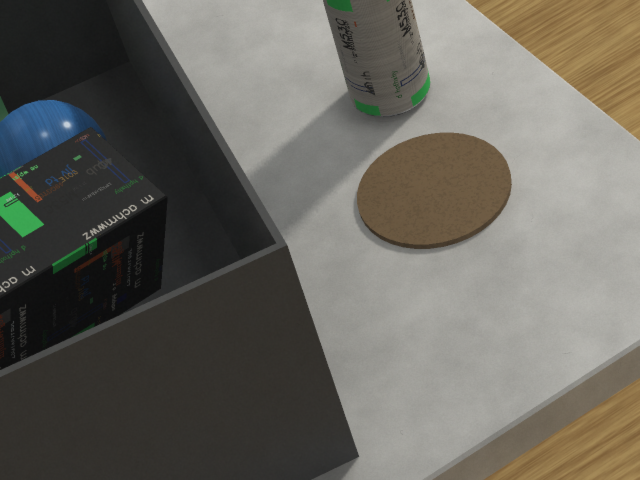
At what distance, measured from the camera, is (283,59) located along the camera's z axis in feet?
4.078

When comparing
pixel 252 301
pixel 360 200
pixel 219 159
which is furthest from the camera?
pixel 360 200

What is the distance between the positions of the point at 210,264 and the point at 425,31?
234mm

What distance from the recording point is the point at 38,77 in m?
1.253

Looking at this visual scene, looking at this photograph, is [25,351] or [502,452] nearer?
[25,351]

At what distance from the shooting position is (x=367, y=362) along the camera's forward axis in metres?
1.043

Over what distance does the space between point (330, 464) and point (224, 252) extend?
185mm

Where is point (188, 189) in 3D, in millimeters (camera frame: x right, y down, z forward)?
(-84, -32, 1171)

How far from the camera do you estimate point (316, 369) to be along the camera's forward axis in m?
0.942

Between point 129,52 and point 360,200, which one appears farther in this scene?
point 129,52

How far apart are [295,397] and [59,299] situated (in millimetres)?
132

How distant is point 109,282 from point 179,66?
0.128 meters

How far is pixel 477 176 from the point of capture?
1.120 m

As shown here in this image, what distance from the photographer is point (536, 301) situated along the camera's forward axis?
1.047 m

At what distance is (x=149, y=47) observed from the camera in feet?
3.528

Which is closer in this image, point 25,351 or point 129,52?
point 25,351

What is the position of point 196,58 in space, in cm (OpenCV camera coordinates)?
(-8.5, -12.4, 126.4)

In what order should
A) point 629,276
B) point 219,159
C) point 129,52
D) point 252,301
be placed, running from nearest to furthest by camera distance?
point 252,301, point 219,159, point 629,276, point 129,52

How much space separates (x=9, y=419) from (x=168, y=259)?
267 millimetres

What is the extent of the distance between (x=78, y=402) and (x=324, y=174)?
1.034 feet

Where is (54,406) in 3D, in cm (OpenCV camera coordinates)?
(-12.8, 8.0, 88.7)

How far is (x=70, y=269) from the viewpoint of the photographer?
2.974 feet

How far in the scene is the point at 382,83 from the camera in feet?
3.788
